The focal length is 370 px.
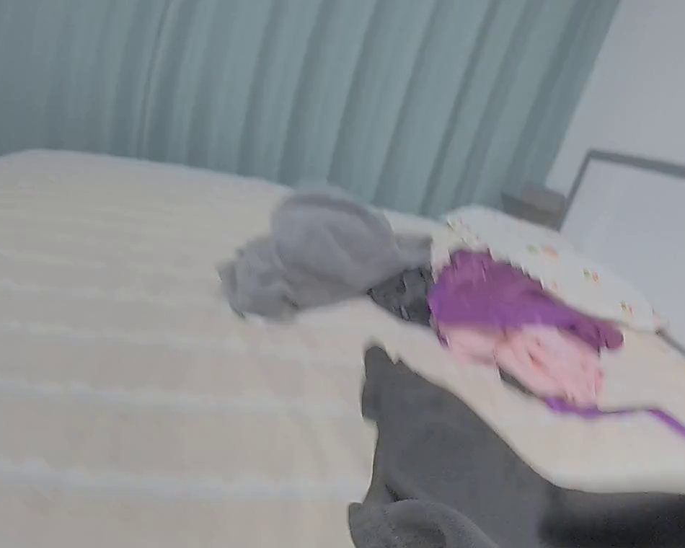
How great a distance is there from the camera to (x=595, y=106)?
50.47 inches

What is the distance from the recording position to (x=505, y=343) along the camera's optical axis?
40.1 centimetres

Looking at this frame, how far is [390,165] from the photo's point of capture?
1.562m

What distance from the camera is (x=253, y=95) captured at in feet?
4.877

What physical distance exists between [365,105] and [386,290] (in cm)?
119.5

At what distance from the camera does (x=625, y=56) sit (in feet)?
3.740

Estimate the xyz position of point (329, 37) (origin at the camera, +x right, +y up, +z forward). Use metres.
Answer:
(-0.094, 0.903, 1.405)

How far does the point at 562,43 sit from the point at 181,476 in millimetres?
1902

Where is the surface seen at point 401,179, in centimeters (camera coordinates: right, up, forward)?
(23.0, 39.9, 158.1)

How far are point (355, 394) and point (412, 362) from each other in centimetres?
9.2

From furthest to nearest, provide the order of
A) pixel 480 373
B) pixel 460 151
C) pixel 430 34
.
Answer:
pixel 460 151, pixel 430 34, pixel 480 373

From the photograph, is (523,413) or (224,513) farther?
(523,413)

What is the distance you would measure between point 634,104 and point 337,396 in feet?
4.706

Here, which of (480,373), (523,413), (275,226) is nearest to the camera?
(523,413)

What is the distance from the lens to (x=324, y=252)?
452 millimetres

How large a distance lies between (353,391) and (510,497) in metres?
0.165

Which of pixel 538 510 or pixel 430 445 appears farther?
pixel 430 445

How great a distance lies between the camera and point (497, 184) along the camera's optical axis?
1634 millimetres

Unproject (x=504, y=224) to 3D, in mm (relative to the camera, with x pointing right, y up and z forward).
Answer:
(446, 156, 1010)

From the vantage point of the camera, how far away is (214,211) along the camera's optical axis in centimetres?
77.8

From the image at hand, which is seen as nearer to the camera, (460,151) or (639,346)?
(639,346)

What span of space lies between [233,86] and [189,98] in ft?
0.600

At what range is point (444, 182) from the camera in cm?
161.5
